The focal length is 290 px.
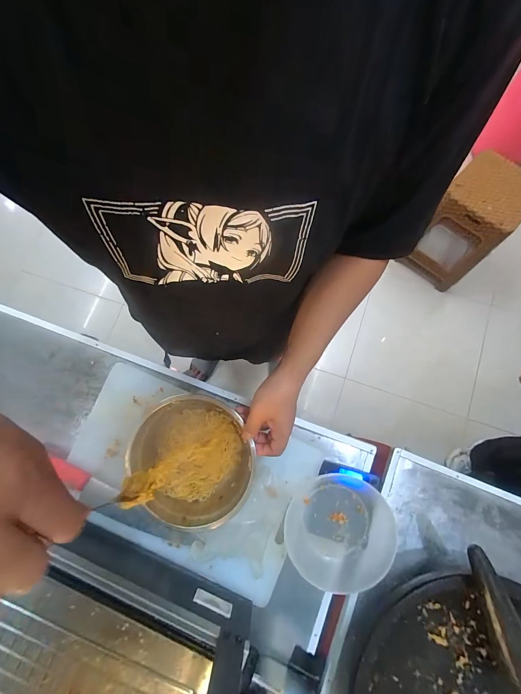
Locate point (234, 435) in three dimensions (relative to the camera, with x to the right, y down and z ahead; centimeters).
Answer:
(-4.6, 16.2, 51.1)

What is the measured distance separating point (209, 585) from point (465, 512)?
46.8 cm

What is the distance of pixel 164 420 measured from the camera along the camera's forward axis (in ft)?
1.655

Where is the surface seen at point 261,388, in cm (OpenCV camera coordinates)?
(0.2, 6.3, 42.7)

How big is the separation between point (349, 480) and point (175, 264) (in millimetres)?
457

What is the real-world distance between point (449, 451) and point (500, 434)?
0.786 feet

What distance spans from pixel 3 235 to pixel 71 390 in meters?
1.276

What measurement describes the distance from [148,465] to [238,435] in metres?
0.170

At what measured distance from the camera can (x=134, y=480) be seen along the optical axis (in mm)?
292

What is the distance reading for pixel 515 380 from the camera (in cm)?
137.7

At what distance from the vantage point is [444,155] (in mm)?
258

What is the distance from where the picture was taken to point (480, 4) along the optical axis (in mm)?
170

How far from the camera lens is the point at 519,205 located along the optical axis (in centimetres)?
109.6

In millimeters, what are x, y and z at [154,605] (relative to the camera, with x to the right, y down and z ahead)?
(-148, 363, 387)

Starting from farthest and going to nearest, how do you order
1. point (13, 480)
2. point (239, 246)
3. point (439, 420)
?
point (439, 420) → point (239, 246) → point (13, 480)

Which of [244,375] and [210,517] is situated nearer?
[210,517]

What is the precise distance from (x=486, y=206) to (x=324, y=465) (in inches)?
48.88

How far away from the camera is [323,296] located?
1.323 feet

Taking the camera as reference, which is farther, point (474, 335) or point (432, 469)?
point (474, 335)

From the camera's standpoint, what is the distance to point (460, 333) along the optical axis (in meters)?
1.523

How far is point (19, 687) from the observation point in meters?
0.363

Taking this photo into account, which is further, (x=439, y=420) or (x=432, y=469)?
(x=439, y=420)

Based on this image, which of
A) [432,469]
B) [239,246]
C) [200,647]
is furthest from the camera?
[432,469]
